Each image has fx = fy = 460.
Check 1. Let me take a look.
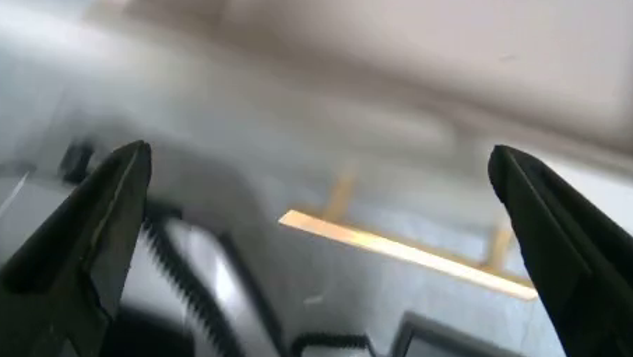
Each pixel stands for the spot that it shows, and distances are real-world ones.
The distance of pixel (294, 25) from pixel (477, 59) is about 142 mm.
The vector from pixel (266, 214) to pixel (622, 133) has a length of 499 mm.
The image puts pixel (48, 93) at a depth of 717 mm.
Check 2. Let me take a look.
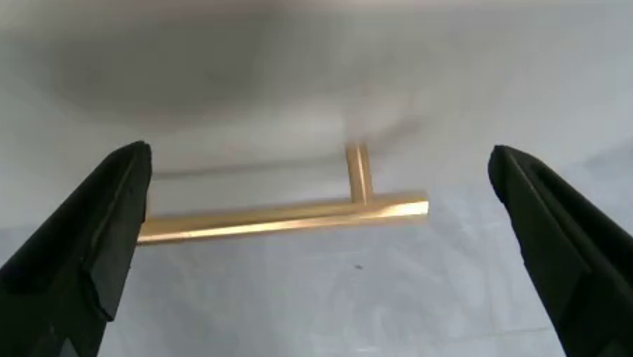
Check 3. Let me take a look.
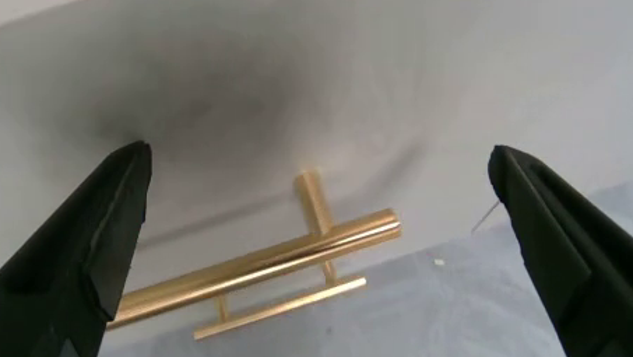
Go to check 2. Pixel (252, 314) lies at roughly 623 mm from the camera.
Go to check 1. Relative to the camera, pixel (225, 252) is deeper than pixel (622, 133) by 135 mm.
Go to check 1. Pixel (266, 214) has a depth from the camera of 731 mm.
